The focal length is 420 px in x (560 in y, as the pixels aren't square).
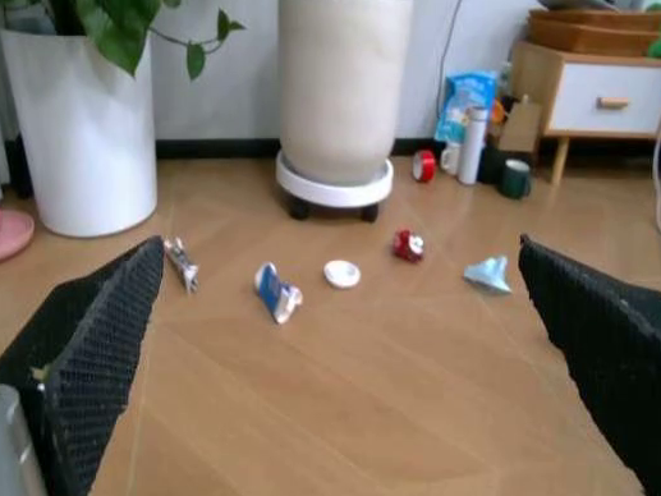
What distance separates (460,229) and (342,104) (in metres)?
0.513

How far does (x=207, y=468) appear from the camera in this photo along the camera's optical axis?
2.164ft

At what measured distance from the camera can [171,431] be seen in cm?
69.9

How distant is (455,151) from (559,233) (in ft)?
1.423

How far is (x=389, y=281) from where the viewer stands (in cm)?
110.6

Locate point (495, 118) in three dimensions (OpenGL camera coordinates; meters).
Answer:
(0.644, 0.383, -1.673)

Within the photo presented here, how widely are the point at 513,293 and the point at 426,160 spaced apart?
0.576 metres

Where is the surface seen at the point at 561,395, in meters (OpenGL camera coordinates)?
(0.471, -0.226, -0.880)

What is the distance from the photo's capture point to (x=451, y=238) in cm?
131.8

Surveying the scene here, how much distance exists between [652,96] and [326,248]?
1.331 m

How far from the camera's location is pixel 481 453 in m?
0.753

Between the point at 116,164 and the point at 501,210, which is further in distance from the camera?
the point at 501,210

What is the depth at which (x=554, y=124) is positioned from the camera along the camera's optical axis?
161.2cm

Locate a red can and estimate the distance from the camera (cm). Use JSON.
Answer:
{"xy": [407, 244], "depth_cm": 116.5}

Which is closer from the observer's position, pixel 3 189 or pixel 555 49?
pixel 3 189

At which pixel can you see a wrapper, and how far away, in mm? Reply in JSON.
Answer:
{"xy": [278, 293], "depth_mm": 940}

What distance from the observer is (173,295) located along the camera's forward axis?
0.962m

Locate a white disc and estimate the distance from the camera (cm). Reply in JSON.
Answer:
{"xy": [340, 271], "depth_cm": 108.8}

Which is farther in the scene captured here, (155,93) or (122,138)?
(155,93)

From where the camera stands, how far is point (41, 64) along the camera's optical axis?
91.9 centimetres
